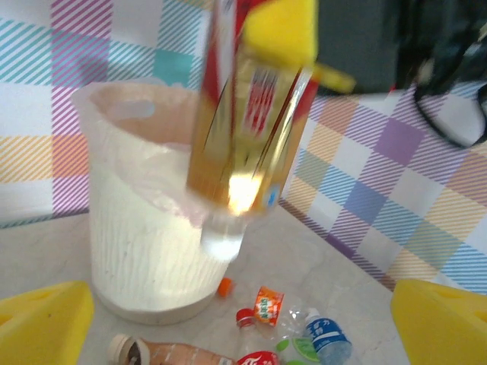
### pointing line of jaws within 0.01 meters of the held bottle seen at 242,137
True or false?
False

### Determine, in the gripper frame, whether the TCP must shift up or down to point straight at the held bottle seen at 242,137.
Up.

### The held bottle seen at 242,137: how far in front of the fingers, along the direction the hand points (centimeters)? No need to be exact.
Approx. 9 centimeters.

